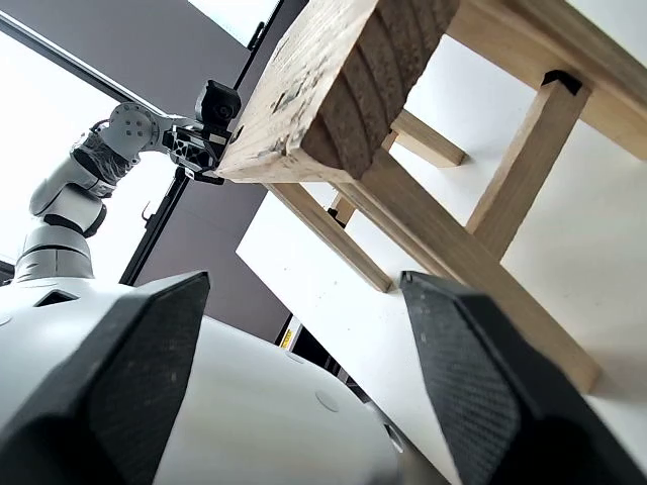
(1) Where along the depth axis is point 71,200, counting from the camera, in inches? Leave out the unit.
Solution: 15.6
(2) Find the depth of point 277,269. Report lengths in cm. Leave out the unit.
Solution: 64.7
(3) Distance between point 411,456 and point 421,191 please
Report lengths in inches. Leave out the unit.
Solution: 9.3
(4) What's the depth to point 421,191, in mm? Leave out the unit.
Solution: 130
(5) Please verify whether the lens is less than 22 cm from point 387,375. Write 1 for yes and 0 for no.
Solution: 0
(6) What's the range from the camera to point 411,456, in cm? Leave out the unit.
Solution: 25.9
